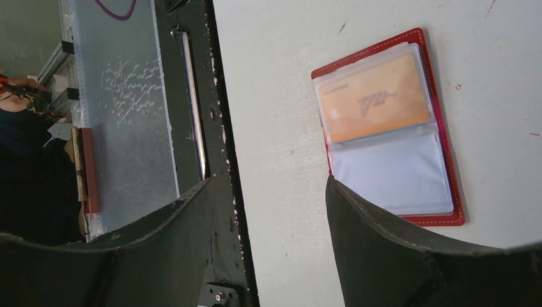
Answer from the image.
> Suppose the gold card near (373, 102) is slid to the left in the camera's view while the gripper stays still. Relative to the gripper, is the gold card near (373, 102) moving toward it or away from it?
toward it
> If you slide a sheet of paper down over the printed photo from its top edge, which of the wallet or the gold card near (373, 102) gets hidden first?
the gold card
